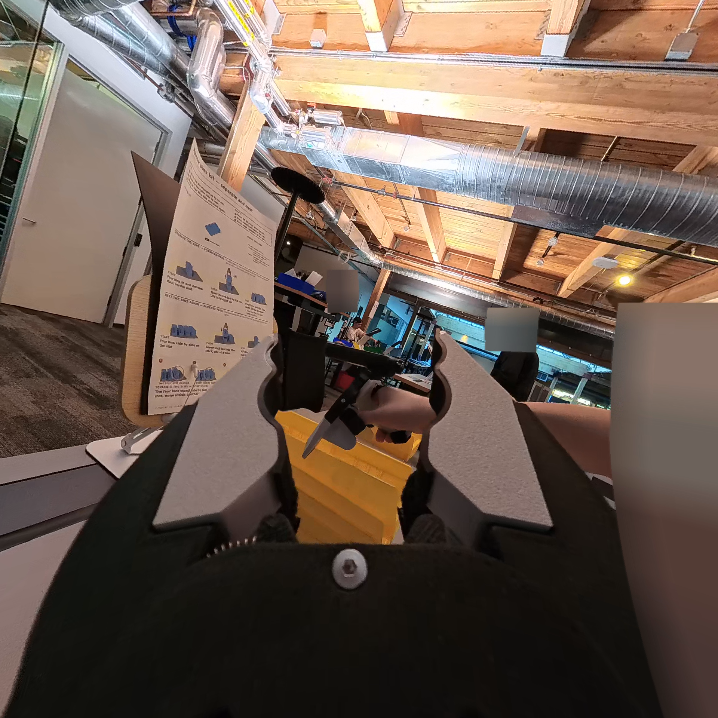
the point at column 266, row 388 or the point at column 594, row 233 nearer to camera the point at column 266, row 388
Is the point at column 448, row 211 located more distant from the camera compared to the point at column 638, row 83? yes
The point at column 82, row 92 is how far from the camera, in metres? 2.84 meters
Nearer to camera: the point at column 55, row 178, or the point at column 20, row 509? the point at column 20, row 509
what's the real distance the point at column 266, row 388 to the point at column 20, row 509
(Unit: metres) 0.53 meters
